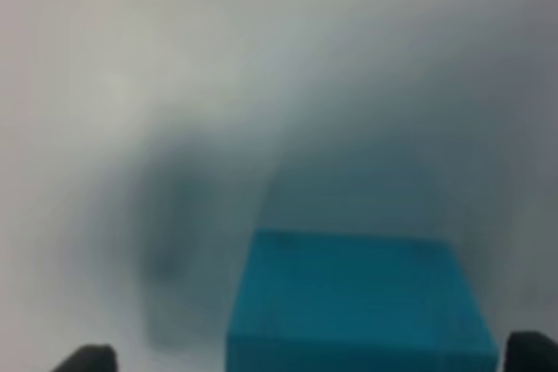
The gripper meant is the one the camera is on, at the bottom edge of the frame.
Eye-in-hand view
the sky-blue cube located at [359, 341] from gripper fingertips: 1.1 in
